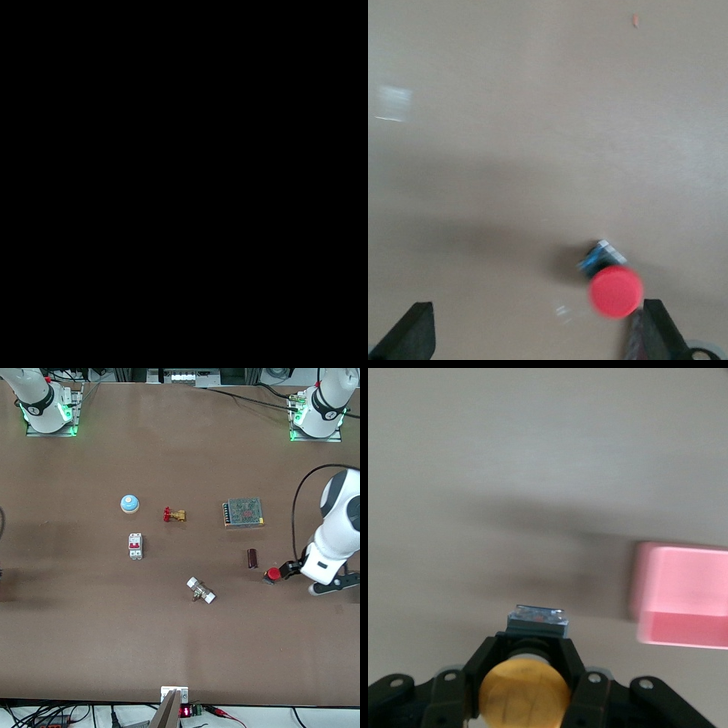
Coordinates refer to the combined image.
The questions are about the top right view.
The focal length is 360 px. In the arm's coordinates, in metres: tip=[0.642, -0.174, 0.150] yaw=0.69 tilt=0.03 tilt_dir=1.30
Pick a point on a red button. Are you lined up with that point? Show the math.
Red button: at (616, 292)
Going straight down, the gripper lands at: (548, 228)
Error right in the image ≈ 0.049 m
Error up in the image ≈ -0.030 m
Image right, in the arm's axes = (cos(yaw), sin(yaw)) = (cos(0.69), sin(0.69)) = (0.771, 0.637)
Image up, in the arm's axes = (-sin(yaw), cos(yaw)) = (-0.637, 0.771)
Move = error right * image right + error up * image up = 0.049 * (0.771, 0.637) + (-0.030) * (-0.637, 0.771) = (0.057, 0.008) m
New position = tip + move = (0.642, -0.174) + (0.057, 0.008) = (0.699, -0.166) m
Distance to move = sqrt(0.057^2 + 0.008^2) = 0.058 m
Lined up (within 0.02 m)? 0.058 >= 0.02, so no
